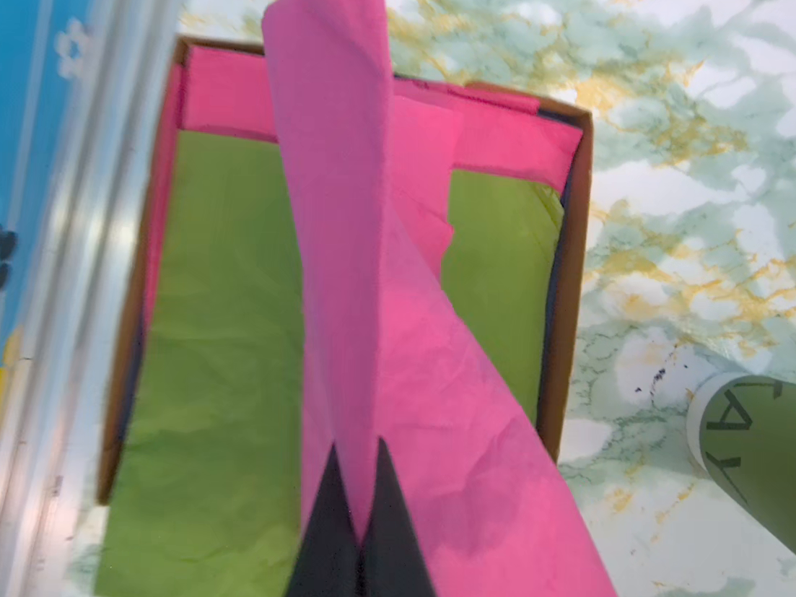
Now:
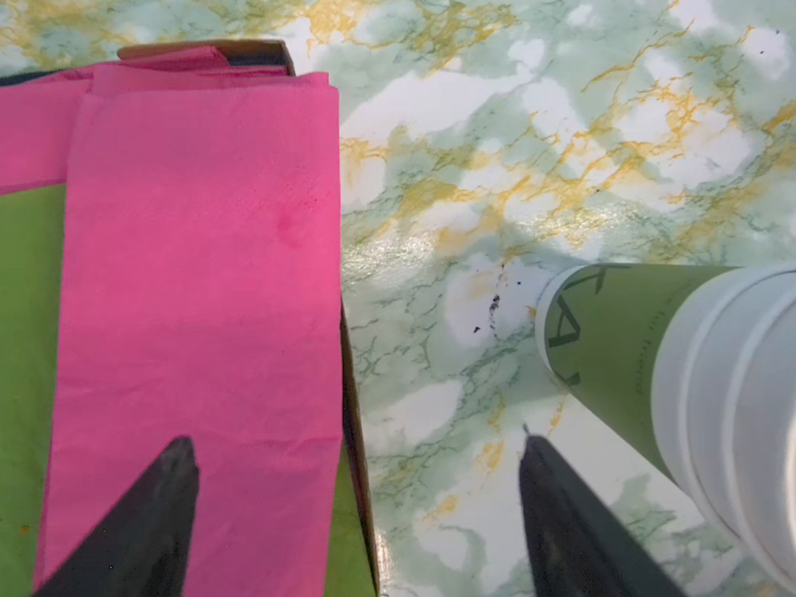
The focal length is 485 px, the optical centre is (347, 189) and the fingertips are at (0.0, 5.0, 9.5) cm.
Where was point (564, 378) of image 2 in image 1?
[717, 459]
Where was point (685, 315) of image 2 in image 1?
out of view
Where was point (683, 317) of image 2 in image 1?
out of view
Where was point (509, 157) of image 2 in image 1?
[707, 258]
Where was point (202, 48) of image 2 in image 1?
[530, 99]
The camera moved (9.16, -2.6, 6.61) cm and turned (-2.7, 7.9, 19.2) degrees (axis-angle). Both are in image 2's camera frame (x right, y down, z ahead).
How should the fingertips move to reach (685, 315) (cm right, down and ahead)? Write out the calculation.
In image 1: out of view, so can't triangulate
Depth ≈ 15.9 cm
Right of the camera ≈ 11.1 cm
Down from the camera ≈ 3.9 cm
From the fingertips = (right, down, depth) − fingertips = (11.1, 3.9, 15.9) − (0.0, 5.0, 9.5) = (11.1, -1.1, 6.4) cm
Between the fingers? no
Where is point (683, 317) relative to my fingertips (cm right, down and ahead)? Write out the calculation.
In image 1: out of view, so can't triangulate
Depth ≈ 15.9 cm
Right of the camera ≈ 11.0 cm
Down from the camera ≈ 4.0 cm
From the fingertips = (right, down, depth) − fingertips = (11.0, 4.0, 15.9) − (0.0, 5.0, 9.5) = (11.0, -1.0, 6.4) cm
Between the fingers? no
